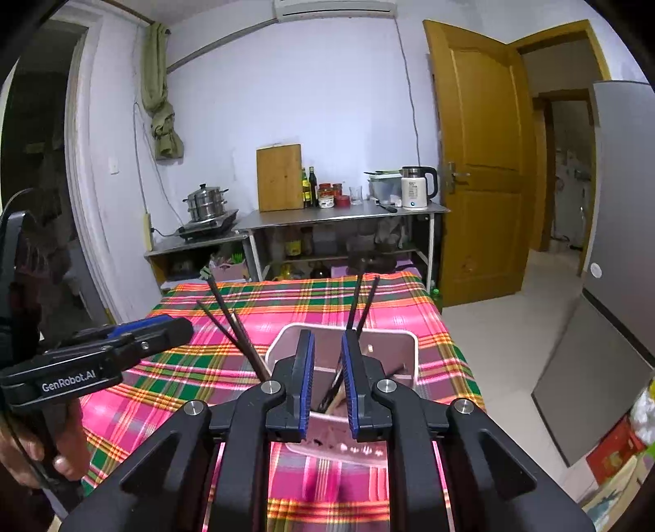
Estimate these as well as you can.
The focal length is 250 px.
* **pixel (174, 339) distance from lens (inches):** 5.4
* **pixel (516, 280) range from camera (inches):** 61.9
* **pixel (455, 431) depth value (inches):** 2.2
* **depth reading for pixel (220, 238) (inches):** 50.5
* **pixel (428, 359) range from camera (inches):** 14.5
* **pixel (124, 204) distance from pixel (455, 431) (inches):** 64.7
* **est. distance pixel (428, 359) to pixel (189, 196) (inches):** 59.8
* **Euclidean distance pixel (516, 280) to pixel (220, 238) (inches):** 83.3
